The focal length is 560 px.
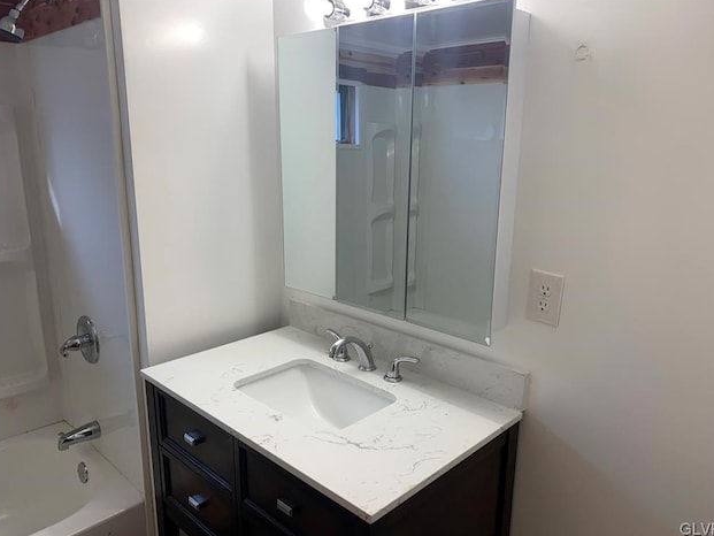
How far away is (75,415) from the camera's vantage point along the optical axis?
2.14 m

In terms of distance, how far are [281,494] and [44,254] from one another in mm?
1444

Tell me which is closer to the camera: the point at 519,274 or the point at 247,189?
the point at 519,274

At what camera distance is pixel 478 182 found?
1259 mm

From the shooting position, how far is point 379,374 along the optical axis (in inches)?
58.2

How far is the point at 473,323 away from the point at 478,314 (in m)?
0.03

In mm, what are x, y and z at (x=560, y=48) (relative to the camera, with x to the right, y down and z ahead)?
(407, -437, 1110)

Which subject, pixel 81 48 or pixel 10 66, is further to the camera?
pixel 10 66

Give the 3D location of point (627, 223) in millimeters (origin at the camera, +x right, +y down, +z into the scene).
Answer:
(524, -86, 1077)

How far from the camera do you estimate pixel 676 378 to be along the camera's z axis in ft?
3.48

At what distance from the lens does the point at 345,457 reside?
3.61 feet

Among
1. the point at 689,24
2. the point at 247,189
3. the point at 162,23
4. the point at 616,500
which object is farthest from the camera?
the point at 247,189

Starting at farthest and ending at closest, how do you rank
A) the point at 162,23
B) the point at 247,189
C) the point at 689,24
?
the point at 247,189, the point at 162,23, the point at 689,24

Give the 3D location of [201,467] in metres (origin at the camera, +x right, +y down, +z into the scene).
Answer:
(-0.39, 0.50, 1.40)

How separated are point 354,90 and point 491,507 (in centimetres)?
111

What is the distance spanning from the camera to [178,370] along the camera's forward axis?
59.4 inches

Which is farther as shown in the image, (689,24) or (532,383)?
(532,383)

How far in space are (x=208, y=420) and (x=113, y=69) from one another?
91cm

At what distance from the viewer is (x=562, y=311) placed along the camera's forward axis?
1200mm

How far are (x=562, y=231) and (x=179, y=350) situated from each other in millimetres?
1117

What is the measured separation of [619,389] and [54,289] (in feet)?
6.25

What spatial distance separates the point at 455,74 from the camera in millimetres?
1246

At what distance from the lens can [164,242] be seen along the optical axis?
1.54 m
